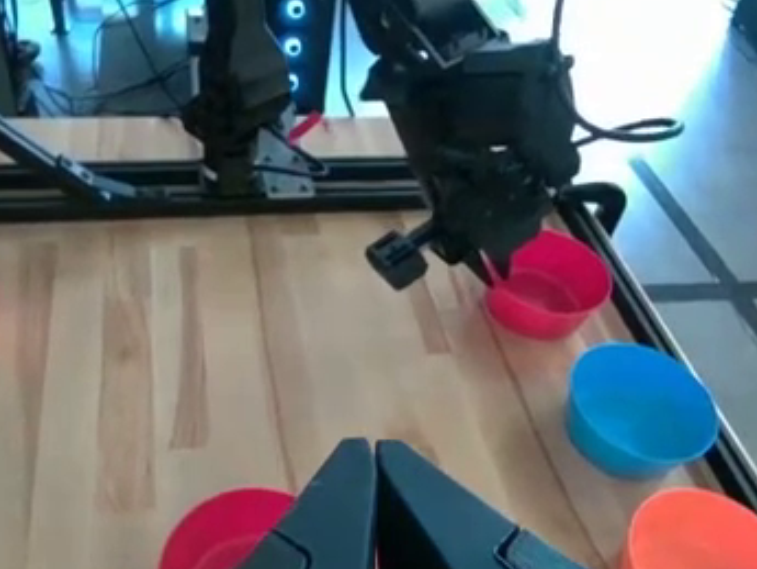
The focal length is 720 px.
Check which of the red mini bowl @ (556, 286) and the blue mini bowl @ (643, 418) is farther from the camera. the red mini bowl
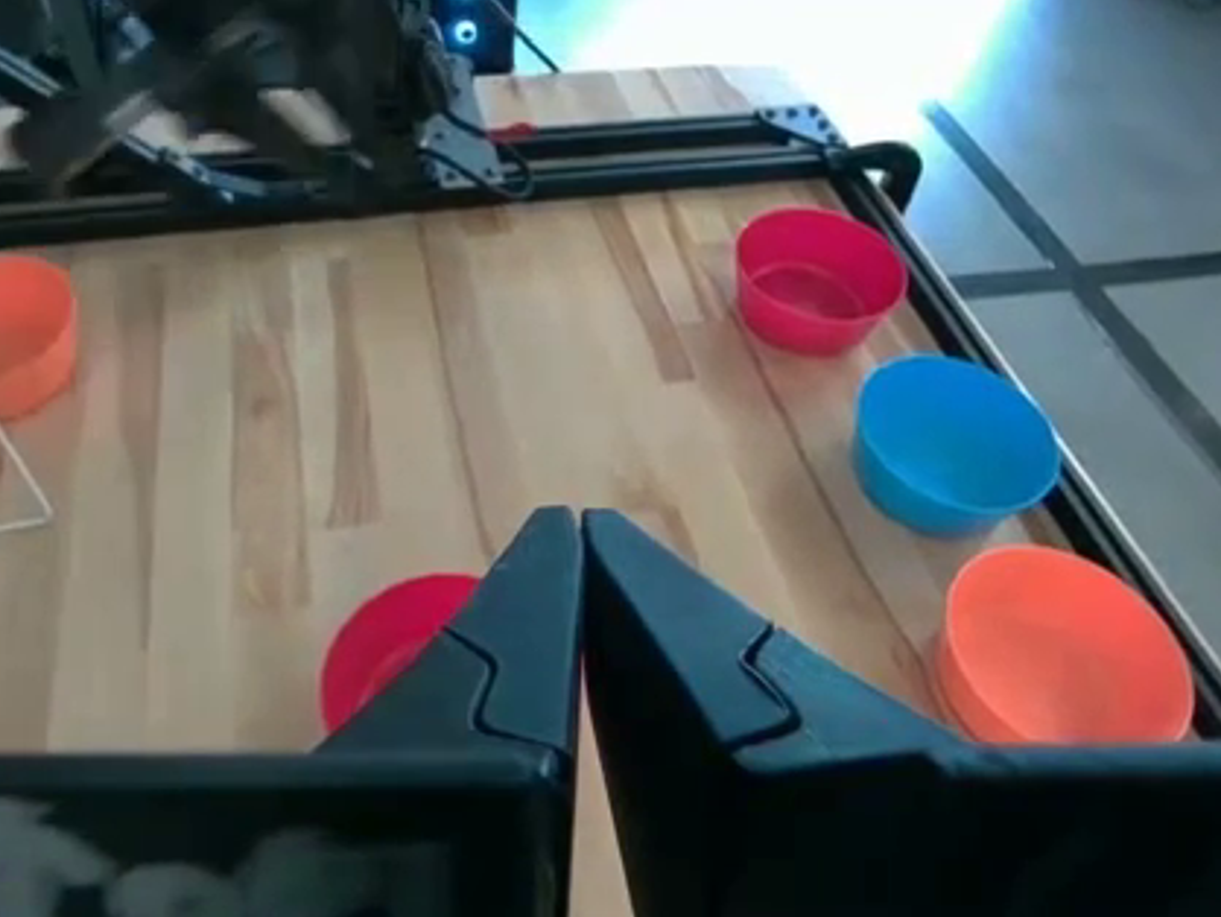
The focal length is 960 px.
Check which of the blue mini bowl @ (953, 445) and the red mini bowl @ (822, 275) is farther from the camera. the red mini bowl
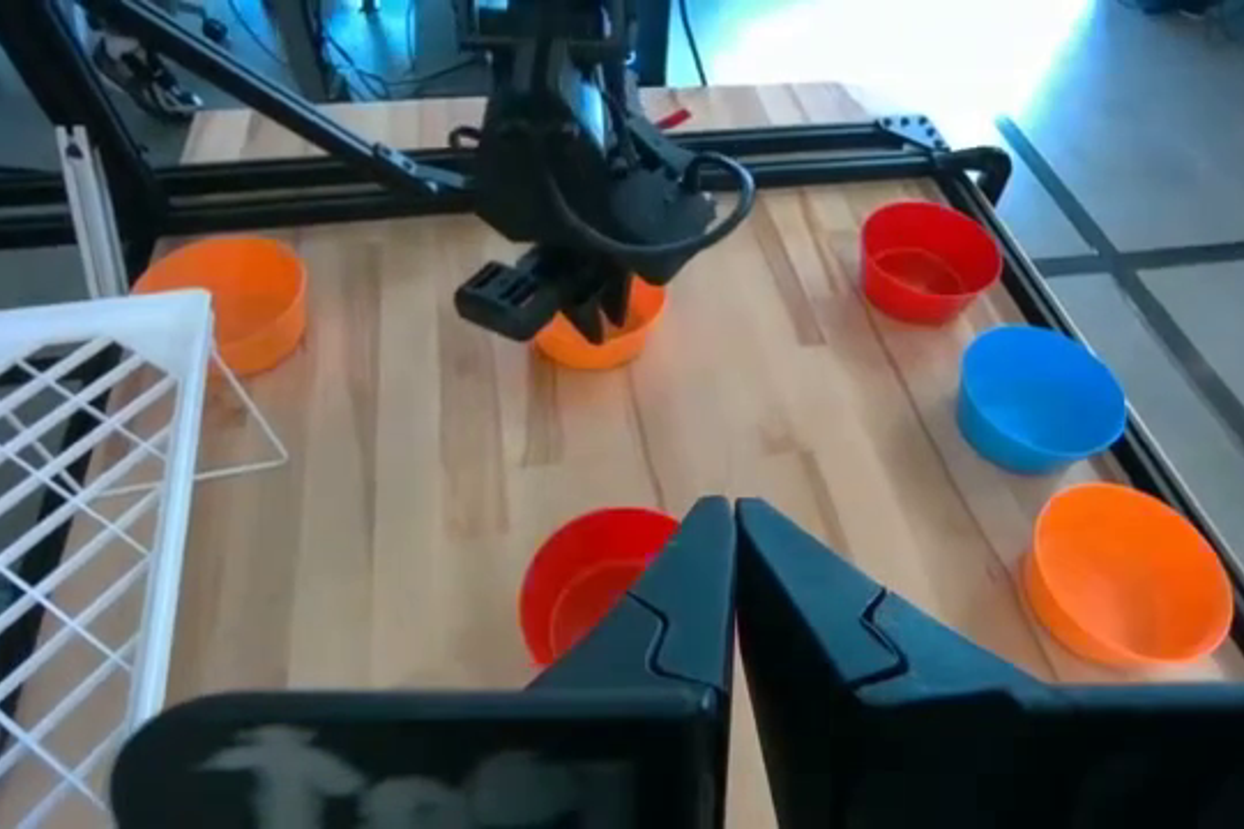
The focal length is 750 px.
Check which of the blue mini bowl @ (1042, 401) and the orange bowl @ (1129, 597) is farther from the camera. the blue mini bowl
